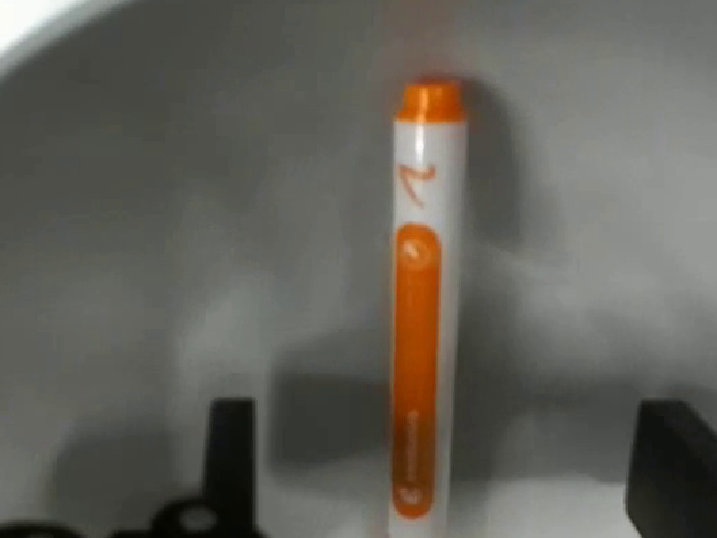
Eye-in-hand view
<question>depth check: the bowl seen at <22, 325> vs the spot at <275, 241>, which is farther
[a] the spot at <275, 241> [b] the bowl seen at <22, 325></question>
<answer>a</answer>
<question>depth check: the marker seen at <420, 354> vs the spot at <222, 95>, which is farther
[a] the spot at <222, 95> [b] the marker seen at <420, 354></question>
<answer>b</answer>
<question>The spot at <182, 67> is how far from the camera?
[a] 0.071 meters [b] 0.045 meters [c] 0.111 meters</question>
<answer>c</answer>
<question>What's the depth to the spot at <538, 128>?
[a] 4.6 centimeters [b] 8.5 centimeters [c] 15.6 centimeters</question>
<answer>c</answer>
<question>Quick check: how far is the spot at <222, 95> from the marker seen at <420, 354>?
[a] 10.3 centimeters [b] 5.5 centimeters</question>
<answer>b</answer>
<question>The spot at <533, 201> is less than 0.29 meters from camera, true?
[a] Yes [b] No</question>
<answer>a</answer>
